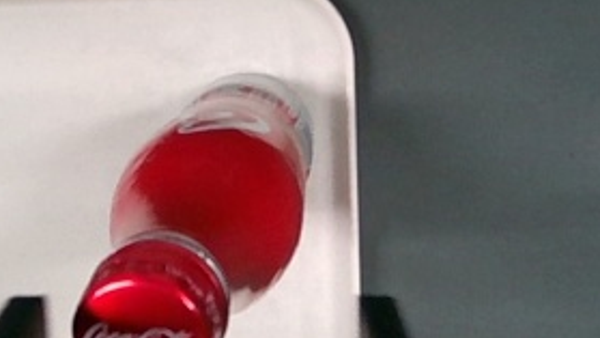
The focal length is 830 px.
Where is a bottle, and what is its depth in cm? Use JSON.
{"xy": [190, 255], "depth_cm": 16.6}
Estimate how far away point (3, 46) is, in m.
0.332
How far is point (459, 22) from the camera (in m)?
0.319
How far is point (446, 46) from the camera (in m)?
0.320
